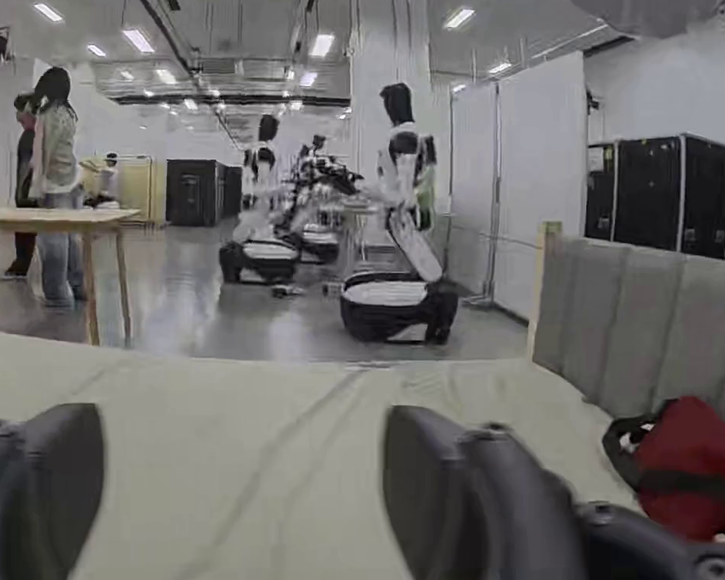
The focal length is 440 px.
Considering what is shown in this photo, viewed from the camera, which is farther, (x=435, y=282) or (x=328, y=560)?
(x=435, y=282)

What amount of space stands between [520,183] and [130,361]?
2885 mm

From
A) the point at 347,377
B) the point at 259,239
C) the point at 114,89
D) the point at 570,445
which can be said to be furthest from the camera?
the point at 114,89

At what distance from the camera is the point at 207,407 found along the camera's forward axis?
2.701 ft

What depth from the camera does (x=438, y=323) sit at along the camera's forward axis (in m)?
2.615

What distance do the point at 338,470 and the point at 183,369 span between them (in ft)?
1.648

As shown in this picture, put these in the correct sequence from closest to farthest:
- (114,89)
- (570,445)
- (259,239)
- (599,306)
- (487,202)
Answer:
(570,445), (599,306), (487,202), (259,239), (114,89)

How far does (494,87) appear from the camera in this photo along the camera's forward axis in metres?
3.236

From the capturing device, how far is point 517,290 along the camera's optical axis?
10.504 ft

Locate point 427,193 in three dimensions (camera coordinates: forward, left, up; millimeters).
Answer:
(2773, -434, 600)

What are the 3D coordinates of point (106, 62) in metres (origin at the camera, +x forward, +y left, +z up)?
(6.513, 4.749, 4.353)

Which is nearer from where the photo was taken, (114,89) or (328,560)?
(328,560)

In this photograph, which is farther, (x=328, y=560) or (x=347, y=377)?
(x=347, y=377)

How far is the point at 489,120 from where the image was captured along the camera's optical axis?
3.405 metres

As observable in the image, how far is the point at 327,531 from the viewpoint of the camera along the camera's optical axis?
21.20 inches

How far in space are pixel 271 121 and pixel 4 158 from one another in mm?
5001

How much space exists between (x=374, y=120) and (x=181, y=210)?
3.911 meters

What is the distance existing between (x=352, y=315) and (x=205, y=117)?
21.107 ft

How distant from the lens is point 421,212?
2695mm

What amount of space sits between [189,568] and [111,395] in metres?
0.500

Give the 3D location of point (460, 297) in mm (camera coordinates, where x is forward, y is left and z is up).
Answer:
(3722, -842, -78)

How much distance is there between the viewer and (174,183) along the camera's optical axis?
7.149 m

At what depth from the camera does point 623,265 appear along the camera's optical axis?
842 millimetres
